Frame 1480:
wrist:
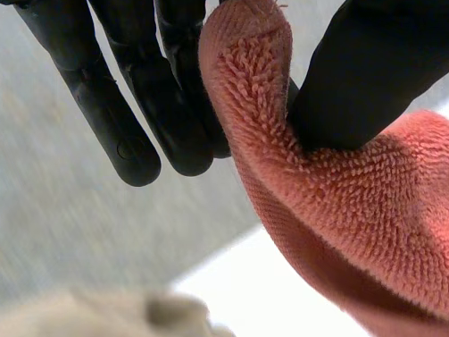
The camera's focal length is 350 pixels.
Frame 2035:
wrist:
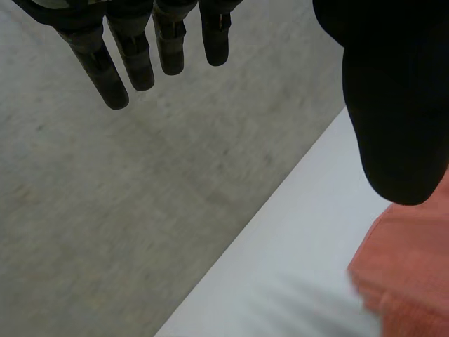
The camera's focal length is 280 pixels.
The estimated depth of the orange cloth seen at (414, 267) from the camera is 262 mm.
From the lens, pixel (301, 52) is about 837 mm away.
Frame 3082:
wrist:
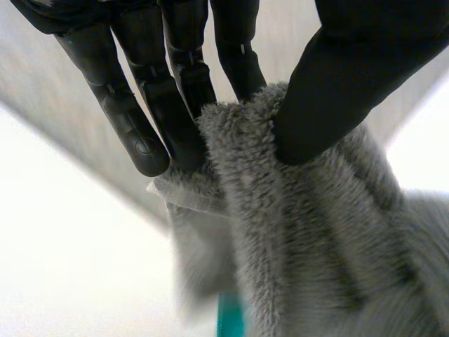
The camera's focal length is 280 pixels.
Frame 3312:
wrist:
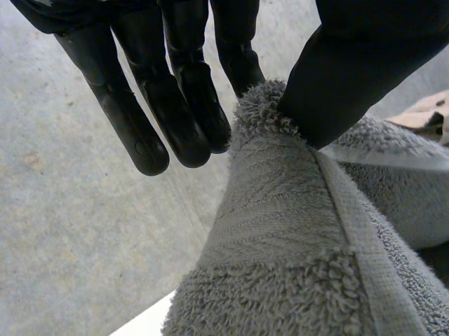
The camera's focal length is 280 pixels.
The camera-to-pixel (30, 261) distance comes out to 547 mm.
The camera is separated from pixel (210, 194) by 720 mm.
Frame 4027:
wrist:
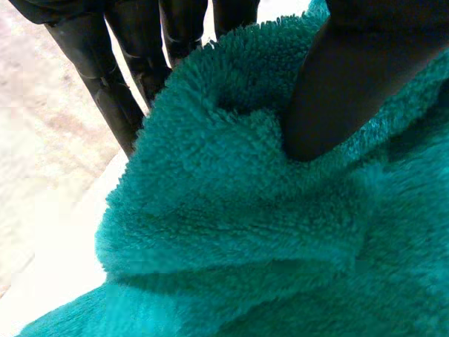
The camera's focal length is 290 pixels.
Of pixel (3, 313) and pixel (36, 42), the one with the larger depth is pixel (36, 42).
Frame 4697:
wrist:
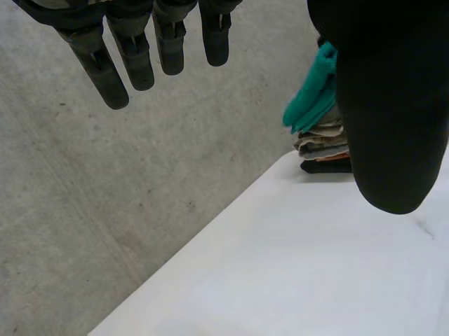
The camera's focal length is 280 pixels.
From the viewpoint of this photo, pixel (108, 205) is 609 mm away.
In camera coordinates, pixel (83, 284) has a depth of 560 mm.
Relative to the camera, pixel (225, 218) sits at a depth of 738 mm.
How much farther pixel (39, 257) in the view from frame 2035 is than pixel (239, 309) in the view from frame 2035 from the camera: 126 mm.
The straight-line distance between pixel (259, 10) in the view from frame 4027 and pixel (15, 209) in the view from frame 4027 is 547 mm.
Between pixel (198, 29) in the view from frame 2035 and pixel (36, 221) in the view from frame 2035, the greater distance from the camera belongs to pixel (198, 29) in the view from frame 2035.
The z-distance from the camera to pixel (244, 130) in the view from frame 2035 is 739 mm.
